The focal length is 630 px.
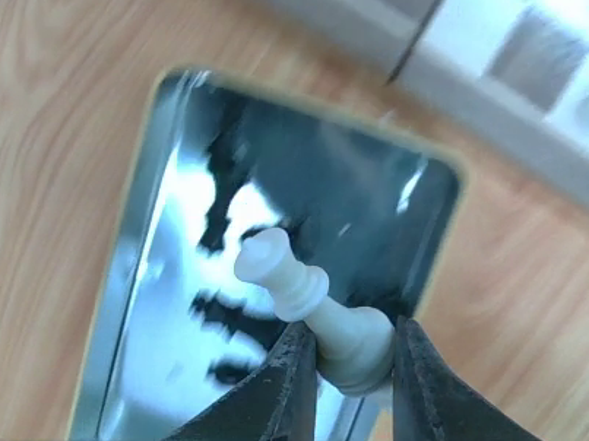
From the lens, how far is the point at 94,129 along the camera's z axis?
277mm

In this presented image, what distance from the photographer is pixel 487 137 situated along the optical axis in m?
0.24

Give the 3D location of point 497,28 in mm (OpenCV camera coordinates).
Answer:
(75, -71, 231)

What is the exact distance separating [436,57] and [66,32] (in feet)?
0.49

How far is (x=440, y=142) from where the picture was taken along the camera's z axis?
0.27 meters

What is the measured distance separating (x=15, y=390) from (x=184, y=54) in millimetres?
175

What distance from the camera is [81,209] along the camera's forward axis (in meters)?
0.28

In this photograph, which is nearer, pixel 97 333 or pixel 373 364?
pixel 373 364

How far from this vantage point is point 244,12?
0.26m

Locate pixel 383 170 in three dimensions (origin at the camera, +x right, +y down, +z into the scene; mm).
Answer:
(38, -21, 270)

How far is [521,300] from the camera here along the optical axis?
277mm

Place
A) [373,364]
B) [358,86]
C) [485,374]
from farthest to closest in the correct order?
1. [485,374]
2. [358,86]
3. [373,364]

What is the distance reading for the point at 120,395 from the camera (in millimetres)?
300

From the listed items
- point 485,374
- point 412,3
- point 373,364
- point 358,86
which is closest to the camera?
point 373,364

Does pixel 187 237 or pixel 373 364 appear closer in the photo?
pixel 373 364

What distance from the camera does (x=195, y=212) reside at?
27.6 centimetres

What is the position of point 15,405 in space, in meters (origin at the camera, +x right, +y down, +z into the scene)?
(-0.131, 0.087, 0.307)

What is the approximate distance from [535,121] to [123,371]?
8.31 inches

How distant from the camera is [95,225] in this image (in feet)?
0.94

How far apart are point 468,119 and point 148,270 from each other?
15.1cm

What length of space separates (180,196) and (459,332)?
5.43 inches

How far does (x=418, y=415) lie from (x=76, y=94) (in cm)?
23.0

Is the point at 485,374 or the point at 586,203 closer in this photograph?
the point at 586,203
